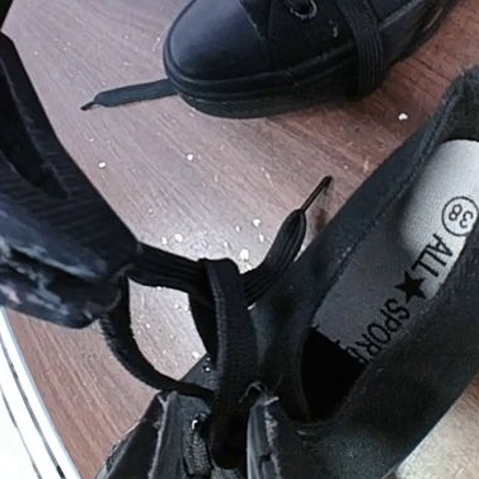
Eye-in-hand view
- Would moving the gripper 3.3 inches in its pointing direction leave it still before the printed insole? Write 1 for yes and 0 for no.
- 0
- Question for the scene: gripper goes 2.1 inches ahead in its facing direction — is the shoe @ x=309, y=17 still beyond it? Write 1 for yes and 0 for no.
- 1
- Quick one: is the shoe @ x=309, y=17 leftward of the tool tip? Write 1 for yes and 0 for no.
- 0
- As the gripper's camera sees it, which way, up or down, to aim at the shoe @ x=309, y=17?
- up
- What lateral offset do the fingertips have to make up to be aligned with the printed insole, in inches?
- right 2.4 inches
